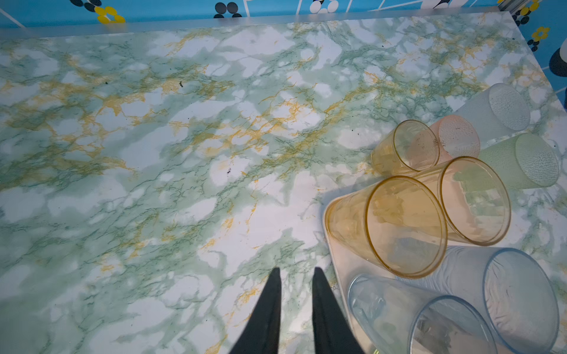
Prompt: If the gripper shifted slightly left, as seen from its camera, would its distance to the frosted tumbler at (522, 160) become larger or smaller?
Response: larger

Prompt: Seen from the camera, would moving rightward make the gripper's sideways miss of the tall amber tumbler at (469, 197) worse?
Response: no

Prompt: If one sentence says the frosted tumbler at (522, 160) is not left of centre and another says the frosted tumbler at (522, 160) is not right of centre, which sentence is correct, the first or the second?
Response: the first

